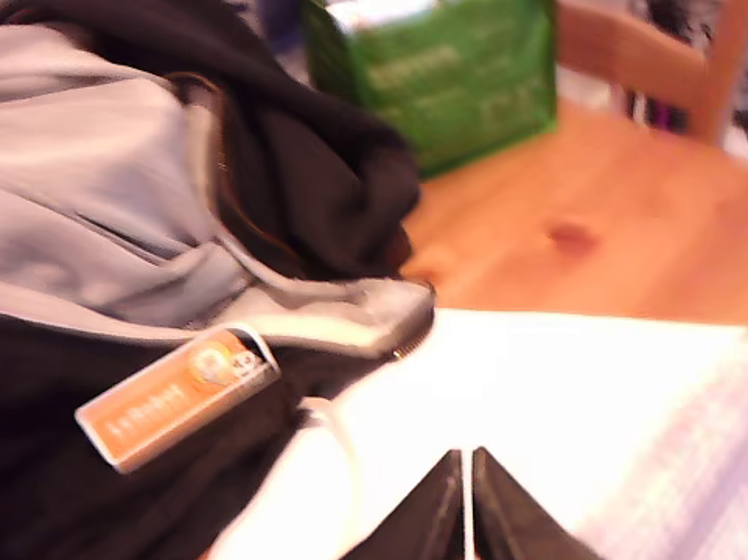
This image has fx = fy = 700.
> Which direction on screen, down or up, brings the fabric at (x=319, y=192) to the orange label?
Down
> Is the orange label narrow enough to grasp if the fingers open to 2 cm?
No
